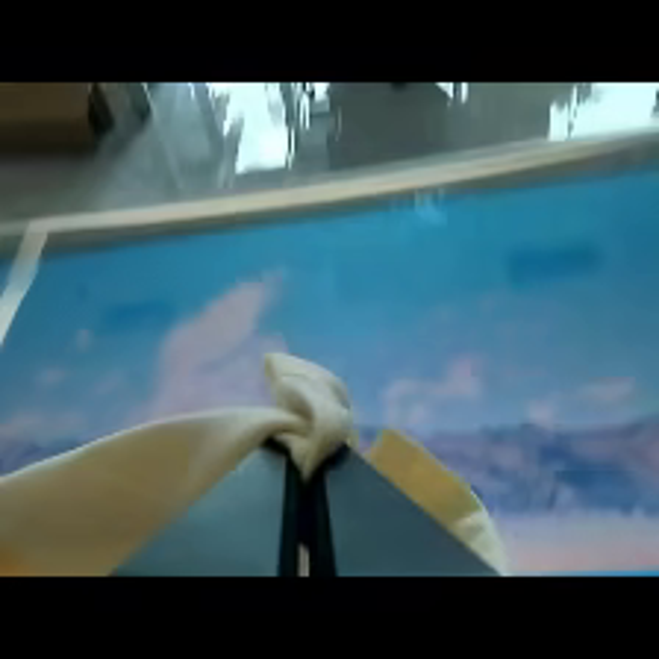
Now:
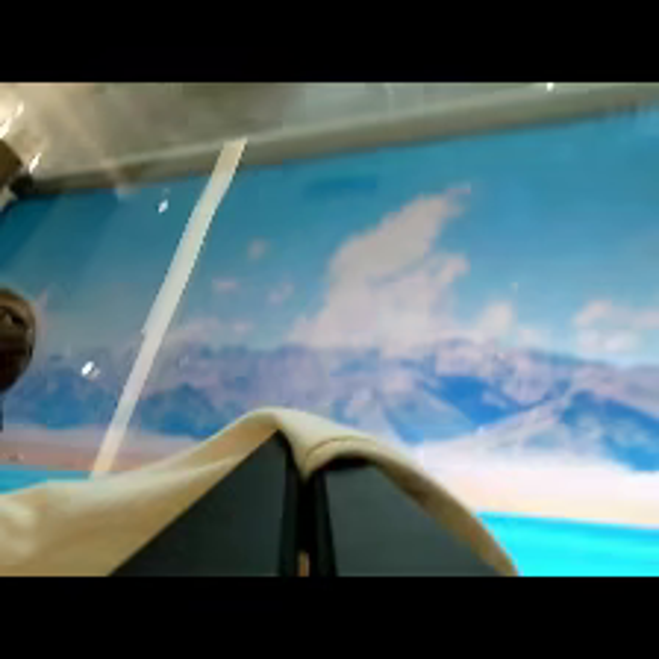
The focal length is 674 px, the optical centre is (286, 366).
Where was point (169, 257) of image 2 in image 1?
out of view
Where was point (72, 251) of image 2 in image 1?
out of view
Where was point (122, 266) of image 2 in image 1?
out of view
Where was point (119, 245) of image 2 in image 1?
out of view
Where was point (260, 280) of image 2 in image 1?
[79, 358]
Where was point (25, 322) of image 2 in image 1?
out of view
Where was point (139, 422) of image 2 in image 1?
out of view
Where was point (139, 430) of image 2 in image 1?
out of view
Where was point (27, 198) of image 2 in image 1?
out of view
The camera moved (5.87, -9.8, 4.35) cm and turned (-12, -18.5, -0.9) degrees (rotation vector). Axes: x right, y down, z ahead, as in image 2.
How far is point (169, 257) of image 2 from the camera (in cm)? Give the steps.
Match in image 1: out of view, so can't triangulate
Estimated depth ≈ 102.0 cm
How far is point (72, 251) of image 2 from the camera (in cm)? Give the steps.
Match in image 1: out of view, so can't triangulate
Estimated depth ≈ 113.0 cm
